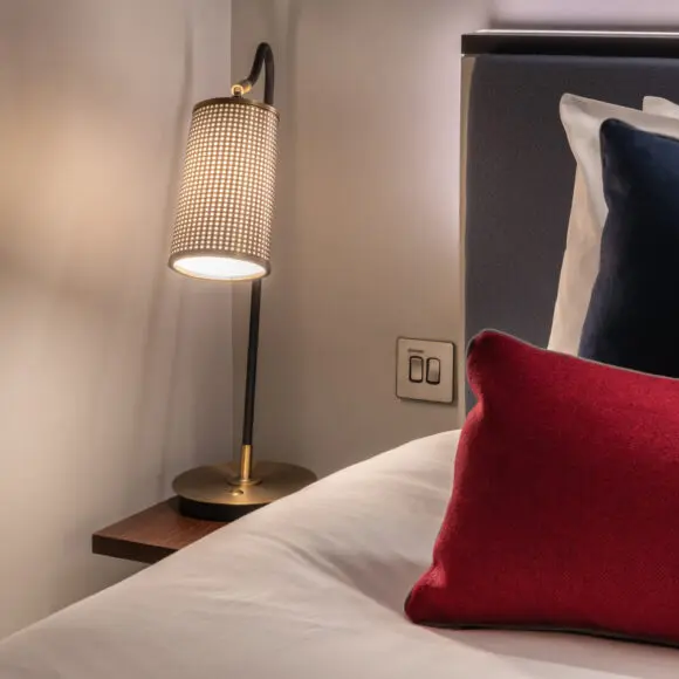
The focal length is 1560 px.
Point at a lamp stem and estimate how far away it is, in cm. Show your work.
Pixel: (255, 285)
Endpoints: (245, 481), (266, 42)
Size in pixels = sqrt((266 - 245)^2 + (481 - 42)^2) = 440 px
Physical size: about 57.5 cm
Distance from the camera = focal length * physical size / size in pixels = 1560 * 57.5 / 440 = 203.9 cm
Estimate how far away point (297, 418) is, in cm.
222.7
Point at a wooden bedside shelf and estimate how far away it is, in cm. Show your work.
Pixel: (151, 534)
Endpoints: (93, 546), (225, 523)
Size in pixels = sqrt((225 - 93)^2 + (546 - 523)^2) = 134 px
Physical size: about 16.7 cm
Distance from the camera = focal length * physical size / size in pixels = 1560 * 16.7 / 134 = 194.4 cm
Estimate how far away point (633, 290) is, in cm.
150.1
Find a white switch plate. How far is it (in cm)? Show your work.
Pixel: (426, 357)
Endpoints: (406, 337), (443, 402)
Size in pixels = sqrt((443 - 406)^2 + (402 - 337)^2) = 75 px
Physical size: about 10.1 cm
Distance from the camera = focal length * physical size / size in pixels = 1560 * 10.1 / 75 = 210.1 cm
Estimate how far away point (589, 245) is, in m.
1.704
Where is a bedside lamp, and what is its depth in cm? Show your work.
Pixel: (233, 253)
Endpoints: (233, 516), (258, 49)
Size in pixels = sqrt((258 - 233)^2 + (516 - 49)^2) = 468 px
Physical size: about 57.2 cm
Distance from the camera = focal length * physical size / size in pixels = 1560 * 57.2 / 468 = 190.7 cm
